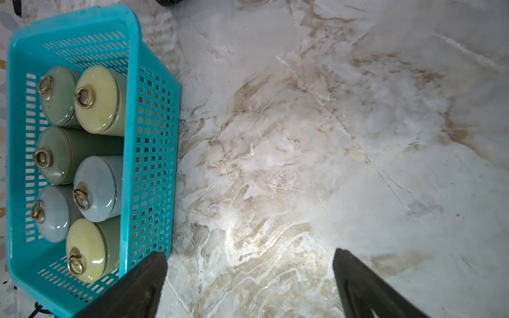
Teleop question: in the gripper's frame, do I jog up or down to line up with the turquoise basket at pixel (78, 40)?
For pointing at the turquoise basket at pixel (78, 40), the required vertical shift in the tool frame is up.
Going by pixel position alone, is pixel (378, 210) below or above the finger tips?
In the photo, pixel (378, 210) is above the finger tips.
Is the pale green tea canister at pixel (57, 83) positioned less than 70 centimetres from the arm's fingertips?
yes
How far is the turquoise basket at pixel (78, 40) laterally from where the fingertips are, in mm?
213 millimetres to the left, approximately.
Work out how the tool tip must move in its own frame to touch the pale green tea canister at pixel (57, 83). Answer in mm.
The gripper should go 264 millimetres to the left, 65 millimetres up and 193 millimetres forward.
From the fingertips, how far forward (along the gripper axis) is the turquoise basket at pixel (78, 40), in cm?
It's 19.0 centimetres.
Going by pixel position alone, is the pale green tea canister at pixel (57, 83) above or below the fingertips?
The pale green tea canister at pixel (57, 83) appears above the fingertips in the frame.
